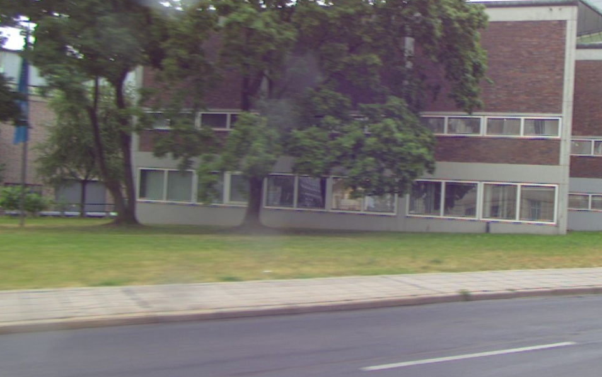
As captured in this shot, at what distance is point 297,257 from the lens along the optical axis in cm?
1344

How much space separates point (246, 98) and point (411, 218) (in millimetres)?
9150

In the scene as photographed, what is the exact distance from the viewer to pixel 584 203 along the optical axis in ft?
106

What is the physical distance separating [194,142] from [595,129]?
22668 millimetres

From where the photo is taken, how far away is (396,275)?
473 inches

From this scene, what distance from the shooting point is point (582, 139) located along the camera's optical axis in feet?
107

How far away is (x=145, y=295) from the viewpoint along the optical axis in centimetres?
943

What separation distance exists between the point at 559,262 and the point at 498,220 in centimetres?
1229

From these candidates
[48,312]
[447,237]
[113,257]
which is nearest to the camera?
[48,312]

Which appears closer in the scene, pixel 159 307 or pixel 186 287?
pixel 159 307

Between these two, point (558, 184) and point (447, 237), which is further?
point (558, 184)

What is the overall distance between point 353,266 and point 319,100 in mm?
8069

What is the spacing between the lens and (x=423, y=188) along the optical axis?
93.1ft

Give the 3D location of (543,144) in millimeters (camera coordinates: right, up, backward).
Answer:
(10677, 1871, -26633)

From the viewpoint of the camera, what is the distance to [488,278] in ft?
39.4

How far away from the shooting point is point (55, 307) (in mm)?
8410

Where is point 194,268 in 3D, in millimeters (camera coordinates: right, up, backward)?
(-1972, -1455, -11833)

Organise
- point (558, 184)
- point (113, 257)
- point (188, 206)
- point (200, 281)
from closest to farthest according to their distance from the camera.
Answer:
point (200, 281)
point (113, 257)
point (558, 184)
point (188, 206)

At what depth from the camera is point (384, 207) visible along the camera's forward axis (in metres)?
28.8

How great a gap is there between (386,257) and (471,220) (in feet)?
47.7

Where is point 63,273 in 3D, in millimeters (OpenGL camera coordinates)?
(-3942, -1380, -10741)

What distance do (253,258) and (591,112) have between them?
26.2 m

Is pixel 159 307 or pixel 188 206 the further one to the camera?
pixel 188 206
